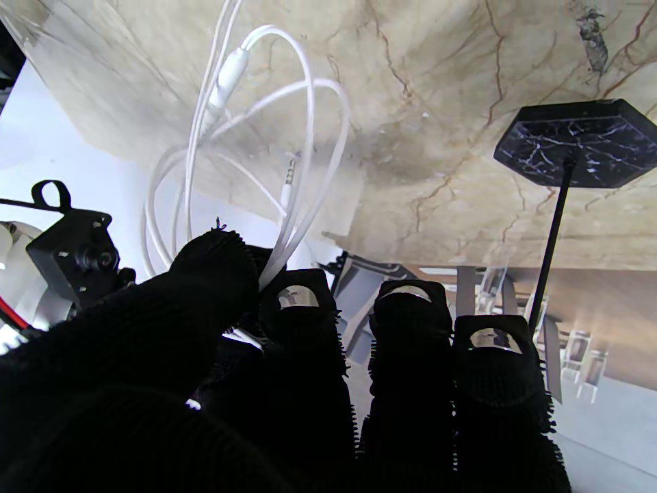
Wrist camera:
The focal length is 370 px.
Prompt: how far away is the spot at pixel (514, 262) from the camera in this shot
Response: about 566 mm

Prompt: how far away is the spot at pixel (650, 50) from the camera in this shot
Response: about 172 mm

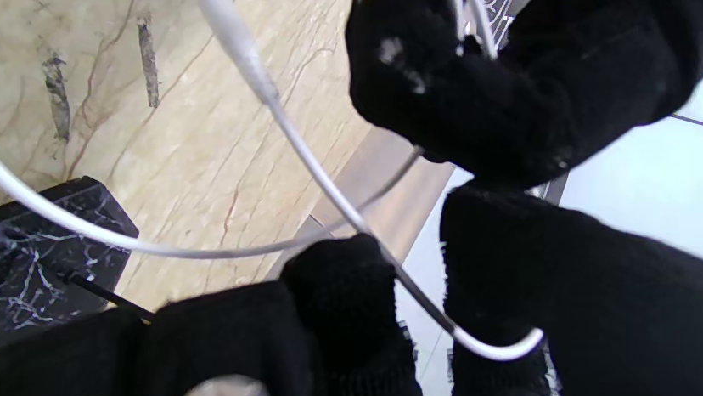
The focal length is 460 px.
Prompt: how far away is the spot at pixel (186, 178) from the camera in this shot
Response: about 332 mm

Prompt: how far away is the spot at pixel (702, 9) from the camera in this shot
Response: about 92 mm

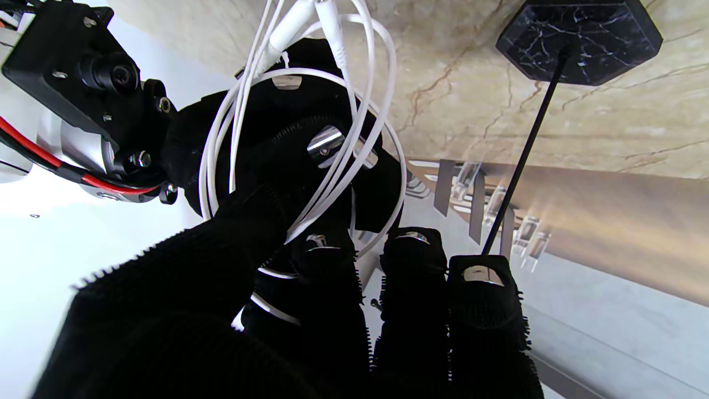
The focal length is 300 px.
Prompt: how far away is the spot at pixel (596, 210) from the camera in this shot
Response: about 432 mm

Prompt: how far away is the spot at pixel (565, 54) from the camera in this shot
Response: about 215 mm

